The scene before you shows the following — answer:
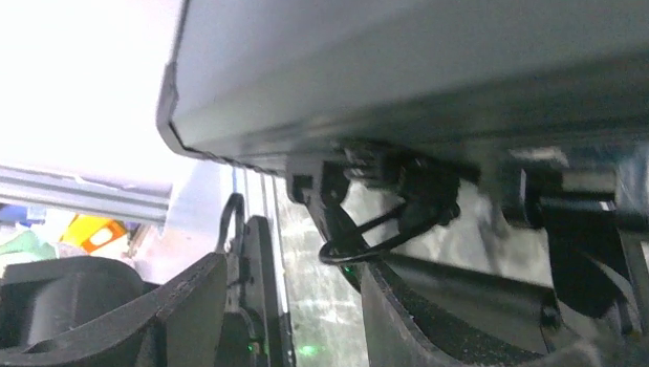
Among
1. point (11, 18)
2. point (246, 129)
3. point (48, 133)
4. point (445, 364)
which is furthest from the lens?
point (48, 133)

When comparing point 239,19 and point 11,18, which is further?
point 11,18

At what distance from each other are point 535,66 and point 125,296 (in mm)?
235

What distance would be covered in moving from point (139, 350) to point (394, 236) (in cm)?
10.9

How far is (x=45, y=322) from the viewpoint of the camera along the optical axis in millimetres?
215

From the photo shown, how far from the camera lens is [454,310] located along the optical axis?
14.8cm

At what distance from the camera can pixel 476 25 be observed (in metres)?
0.070

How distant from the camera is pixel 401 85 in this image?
0.291 feet

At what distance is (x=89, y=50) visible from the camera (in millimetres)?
434

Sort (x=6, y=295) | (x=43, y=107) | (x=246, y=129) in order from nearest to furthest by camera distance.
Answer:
(x=246, y=129) → (x=6, y=295) → (x=43, y=107)

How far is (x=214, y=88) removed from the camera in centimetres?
17.7

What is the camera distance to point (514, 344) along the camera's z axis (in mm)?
131

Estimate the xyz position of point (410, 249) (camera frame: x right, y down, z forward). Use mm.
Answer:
(39, 30, 207)

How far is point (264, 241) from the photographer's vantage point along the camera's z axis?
1.057 ft

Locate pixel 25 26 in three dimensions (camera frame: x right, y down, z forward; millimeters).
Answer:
(-269, -141, 403)

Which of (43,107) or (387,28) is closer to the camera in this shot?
(387,28)

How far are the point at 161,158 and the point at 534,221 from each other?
533 mm

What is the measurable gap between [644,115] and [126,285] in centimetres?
24.6

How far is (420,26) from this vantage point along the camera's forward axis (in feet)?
0.261

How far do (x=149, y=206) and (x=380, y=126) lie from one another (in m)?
0.562

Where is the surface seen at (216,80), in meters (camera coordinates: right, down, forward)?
(-0.042, -0.040, 0.176)

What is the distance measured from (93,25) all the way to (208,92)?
30.4 centimetres

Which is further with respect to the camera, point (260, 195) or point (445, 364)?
point (260, 195)
